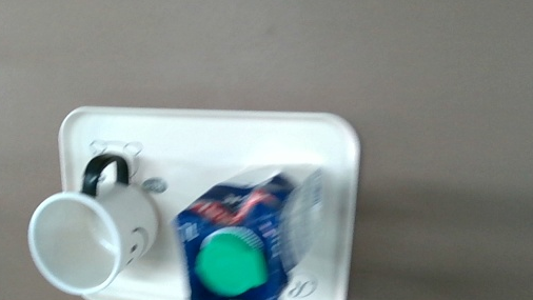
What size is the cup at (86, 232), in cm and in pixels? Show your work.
Actual span ~ 12.2 cm
Edges: (41, 273), (139, 187)
Span in pixels = sqrt((139 - 41)**2 + (273 - 187)**2) = 130 px
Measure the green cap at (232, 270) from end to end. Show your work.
Actual span ~ 3.1 cm
Edges: (217, 235), (242, 291)
Span in pixels = sqrt((242 - 217)**2 + (291 - 235)**2) = 61 px
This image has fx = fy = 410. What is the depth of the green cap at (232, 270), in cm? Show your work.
Distance = focal length * actual span / span in pixels = 410 * 3.1 / 61 = 20.8 cm
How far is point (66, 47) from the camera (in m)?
0.421
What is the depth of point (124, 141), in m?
0.422
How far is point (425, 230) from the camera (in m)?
0.368
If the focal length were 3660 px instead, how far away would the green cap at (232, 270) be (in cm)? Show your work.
Distance = focal length * actual span / span in pixels = 3660 * 3.1 / 61 = 186.0 cm
